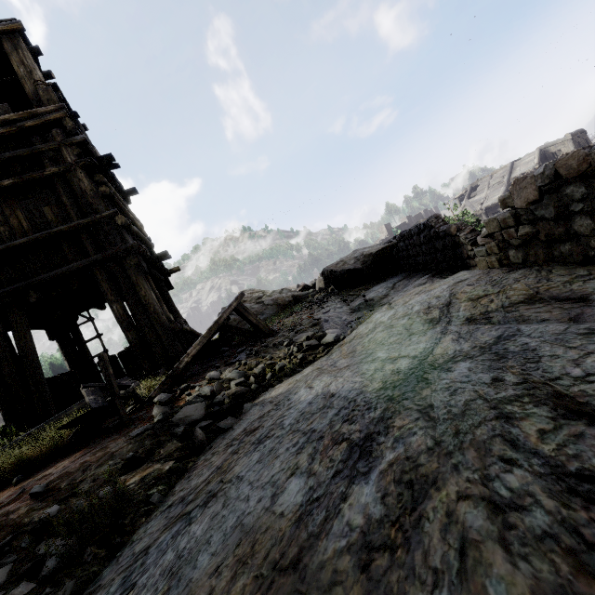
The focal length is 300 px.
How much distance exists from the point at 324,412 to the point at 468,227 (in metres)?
3.21

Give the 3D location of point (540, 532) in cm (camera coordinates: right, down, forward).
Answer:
(43, 41, 52)

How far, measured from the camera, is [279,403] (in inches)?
86.9

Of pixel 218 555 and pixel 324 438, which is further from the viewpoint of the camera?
pixel 324 438

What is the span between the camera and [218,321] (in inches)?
176

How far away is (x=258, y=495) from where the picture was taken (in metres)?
1.16

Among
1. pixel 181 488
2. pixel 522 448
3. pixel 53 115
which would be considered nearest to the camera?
pixel 522 448

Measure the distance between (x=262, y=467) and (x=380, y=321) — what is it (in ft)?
7.09

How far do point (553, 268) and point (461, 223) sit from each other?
1801 mm

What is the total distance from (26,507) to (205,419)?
1.17 meters

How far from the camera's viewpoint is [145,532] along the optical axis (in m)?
1.41

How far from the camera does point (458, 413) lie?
0.99 metres

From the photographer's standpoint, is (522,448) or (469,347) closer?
(522,448)

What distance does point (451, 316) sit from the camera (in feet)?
7.44

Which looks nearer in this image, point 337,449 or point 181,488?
point 337,449

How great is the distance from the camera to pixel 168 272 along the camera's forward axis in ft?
31.8

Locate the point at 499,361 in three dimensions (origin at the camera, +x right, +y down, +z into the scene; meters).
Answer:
(0.86, 0.27, 1.26)

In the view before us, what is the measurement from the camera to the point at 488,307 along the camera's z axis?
208 cm

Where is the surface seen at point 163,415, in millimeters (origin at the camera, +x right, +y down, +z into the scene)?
(-1154, 1011, 2557)

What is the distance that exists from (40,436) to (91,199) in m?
5.23

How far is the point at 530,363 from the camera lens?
113 cm

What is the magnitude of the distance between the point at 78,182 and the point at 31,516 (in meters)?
7.06

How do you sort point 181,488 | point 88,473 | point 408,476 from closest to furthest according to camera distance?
point 408,476 → point 181,488 → point 88,473
